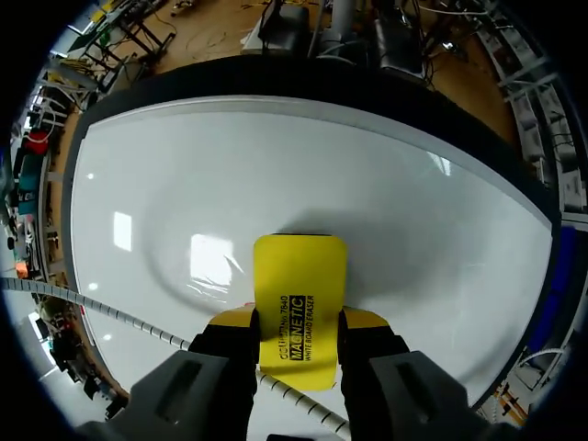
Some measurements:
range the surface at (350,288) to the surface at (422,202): 8.5 centimeters
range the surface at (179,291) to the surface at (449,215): 23.9 centimeters
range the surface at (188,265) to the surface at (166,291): 4.4 centimeters
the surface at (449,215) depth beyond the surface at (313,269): 3.2 centimeters
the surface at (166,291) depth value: 14.2 centimeters
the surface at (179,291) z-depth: 14.1 centimeters
